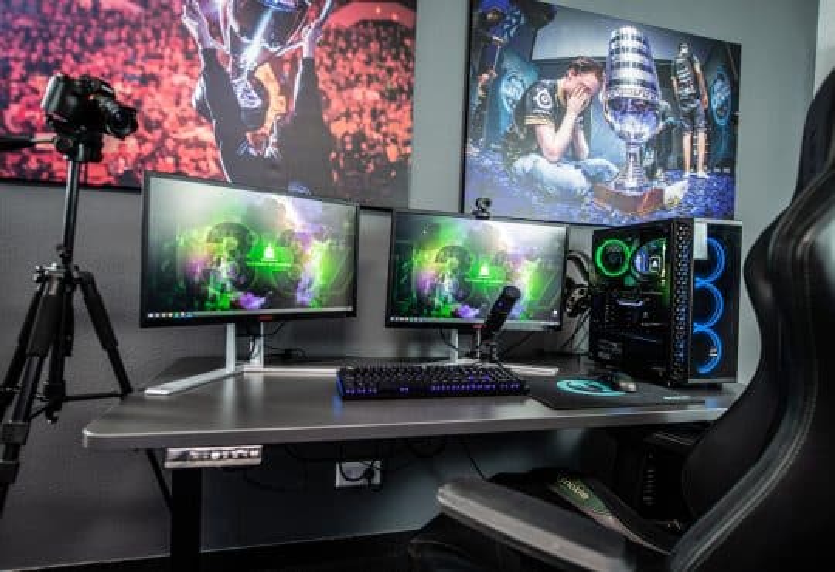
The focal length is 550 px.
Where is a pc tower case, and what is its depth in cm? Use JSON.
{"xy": [667, 300], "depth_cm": 138.4}
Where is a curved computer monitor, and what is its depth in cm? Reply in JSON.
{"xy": [243, 254], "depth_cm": 132.0}
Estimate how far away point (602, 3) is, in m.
1.928
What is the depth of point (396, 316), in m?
1.505
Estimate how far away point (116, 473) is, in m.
1.541
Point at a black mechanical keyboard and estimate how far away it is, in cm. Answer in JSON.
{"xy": [429, 381], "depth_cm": 120.7}
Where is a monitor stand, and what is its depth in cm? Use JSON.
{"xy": [234, 367], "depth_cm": 138.4}
